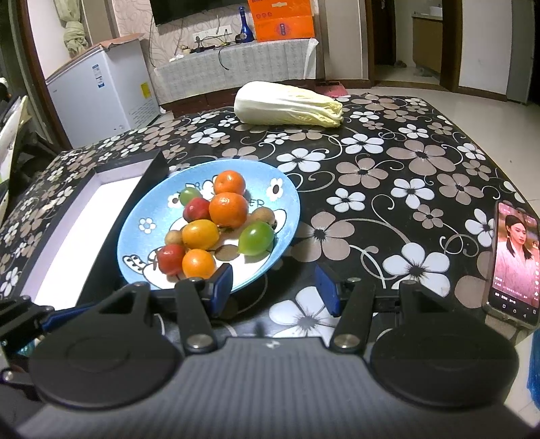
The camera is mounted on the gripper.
<question>Estimate the distance between the camera and the napa cabbage @ x=289, y=105. I need it in inches. Use a full sentence.</question>
<answer>In camera coordinates, the napa cabbage @ x=289, y=105 has a depth of 17 in.</answer>
<question>Would the white freezer @ x=101, y=98 be farther from the viewpoint than the blue plate @ x=142, y=216? (yes/no)</question>
<answer>Yes.</answer>
<question>Quick one: depth of the black flowered cloth @ x=388, y=176, in inches? Use a full sentence.</question>
<answer>The distance from the camera to the black flowered cloth @ x=388, y=176 is 12 in.</answer>
